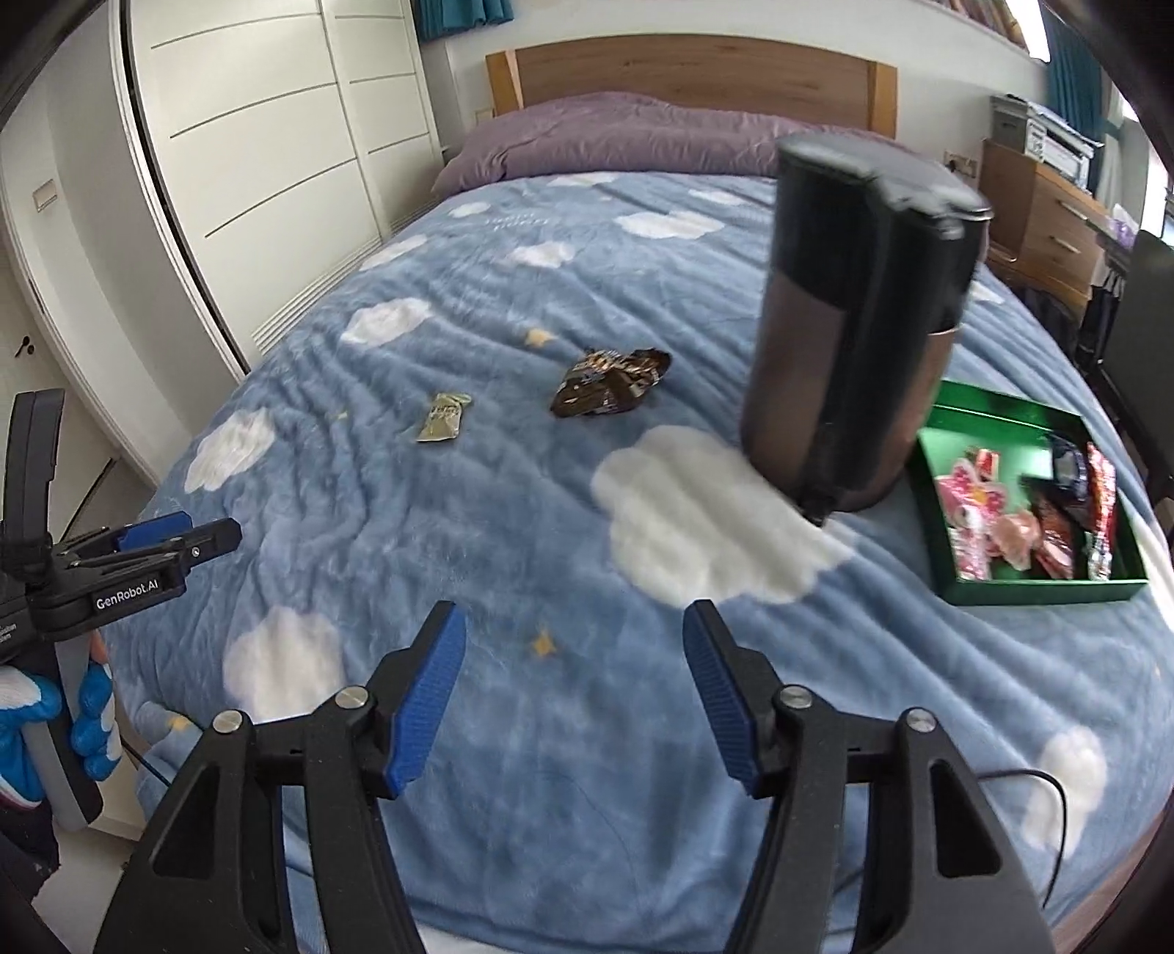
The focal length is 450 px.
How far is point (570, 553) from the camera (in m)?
0.294
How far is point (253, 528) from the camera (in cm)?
35.5
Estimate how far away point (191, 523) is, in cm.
22.6
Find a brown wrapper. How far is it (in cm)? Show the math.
Position in the image: (610, 383)
Endpoints: (560, 385), (660, 380)
Apparent size = √((660 - 560)² + (385 - 380)²) = 100 px
Physical size ≈ 8.3 cm
Distance from the camera = focal length · physical size / apparent size = 450 · 8.3 / 100 = 37.4 cm
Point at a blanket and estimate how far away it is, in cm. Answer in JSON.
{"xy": [456, 514], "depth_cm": 32.6}
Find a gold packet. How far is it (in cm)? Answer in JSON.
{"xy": [443, 417], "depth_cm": 38.0}
